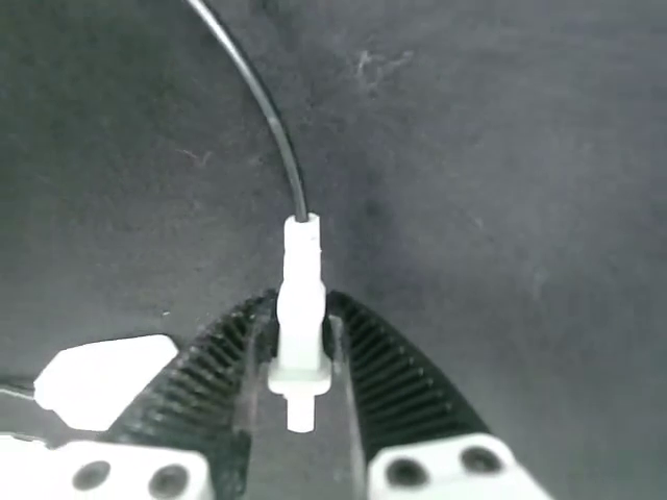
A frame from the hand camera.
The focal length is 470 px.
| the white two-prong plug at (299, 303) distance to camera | 11.4 cm |
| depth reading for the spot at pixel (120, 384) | 18.2 cm |
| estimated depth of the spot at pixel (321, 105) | 11.8 cm |
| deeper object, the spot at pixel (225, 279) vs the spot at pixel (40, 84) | the spot at pixel (225, 279) |
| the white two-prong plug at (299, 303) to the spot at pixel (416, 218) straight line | 4.3 cm |
